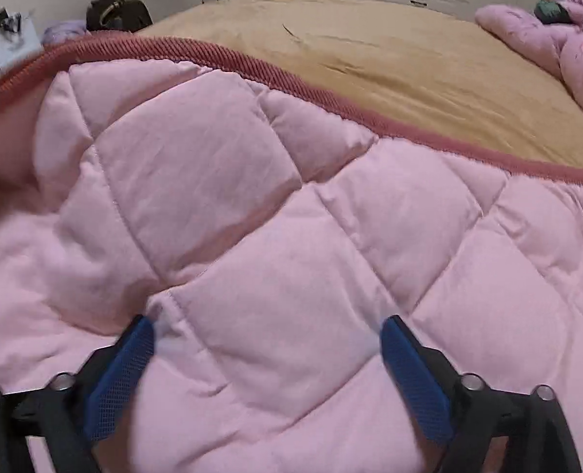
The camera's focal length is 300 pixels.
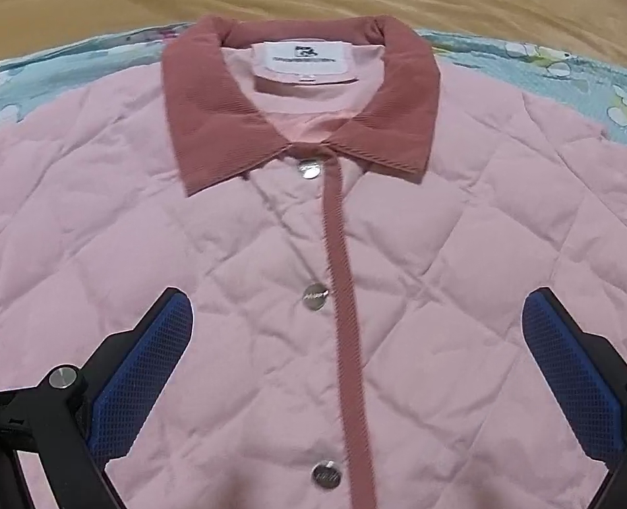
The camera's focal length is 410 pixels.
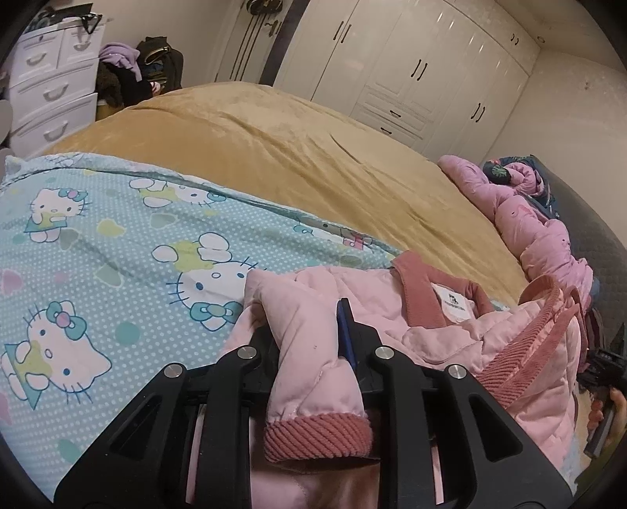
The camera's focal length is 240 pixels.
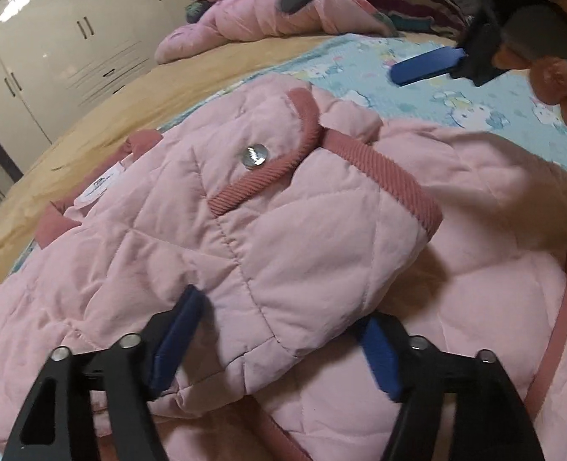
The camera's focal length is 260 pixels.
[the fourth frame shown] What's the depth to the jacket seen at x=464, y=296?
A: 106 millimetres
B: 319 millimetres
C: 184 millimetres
A
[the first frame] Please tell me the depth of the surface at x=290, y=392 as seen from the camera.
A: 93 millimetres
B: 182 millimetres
A
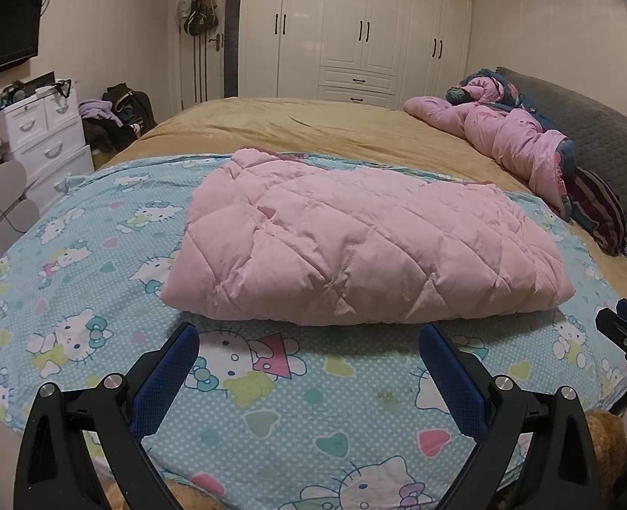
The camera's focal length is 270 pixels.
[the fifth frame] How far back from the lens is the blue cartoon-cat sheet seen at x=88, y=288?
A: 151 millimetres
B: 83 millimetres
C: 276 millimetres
C
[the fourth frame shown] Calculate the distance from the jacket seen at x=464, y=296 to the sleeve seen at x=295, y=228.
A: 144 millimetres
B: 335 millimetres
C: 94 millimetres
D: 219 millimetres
C
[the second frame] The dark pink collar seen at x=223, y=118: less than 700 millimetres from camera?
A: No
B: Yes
B
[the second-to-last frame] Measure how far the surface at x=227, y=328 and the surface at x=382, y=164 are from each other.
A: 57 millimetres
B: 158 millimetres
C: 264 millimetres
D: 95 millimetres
D
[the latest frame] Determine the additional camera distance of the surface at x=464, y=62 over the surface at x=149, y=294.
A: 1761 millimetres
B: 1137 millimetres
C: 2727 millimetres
A
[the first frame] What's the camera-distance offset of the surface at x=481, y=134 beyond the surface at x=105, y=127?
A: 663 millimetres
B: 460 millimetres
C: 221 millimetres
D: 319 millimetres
C
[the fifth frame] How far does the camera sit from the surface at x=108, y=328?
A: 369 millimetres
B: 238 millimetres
B
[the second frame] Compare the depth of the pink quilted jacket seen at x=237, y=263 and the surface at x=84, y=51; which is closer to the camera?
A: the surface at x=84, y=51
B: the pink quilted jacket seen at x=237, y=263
B
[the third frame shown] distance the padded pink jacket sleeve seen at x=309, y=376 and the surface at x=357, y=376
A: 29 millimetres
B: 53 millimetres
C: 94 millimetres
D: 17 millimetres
D
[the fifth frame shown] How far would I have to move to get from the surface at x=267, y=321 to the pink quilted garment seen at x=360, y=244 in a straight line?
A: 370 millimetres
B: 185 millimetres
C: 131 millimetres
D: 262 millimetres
C
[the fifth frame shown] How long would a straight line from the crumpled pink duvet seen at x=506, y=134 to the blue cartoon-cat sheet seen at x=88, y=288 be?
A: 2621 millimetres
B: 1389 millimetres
B
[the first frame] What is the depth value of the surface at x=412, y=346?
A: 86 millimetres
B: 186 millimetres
A
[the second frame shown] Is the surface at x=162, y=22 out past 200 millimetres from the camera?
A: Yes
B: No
A
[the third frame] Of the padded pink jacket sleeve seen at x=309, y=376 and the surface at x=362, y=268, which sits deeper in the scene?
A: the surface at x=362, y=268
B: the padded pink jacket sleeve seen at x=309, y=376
A
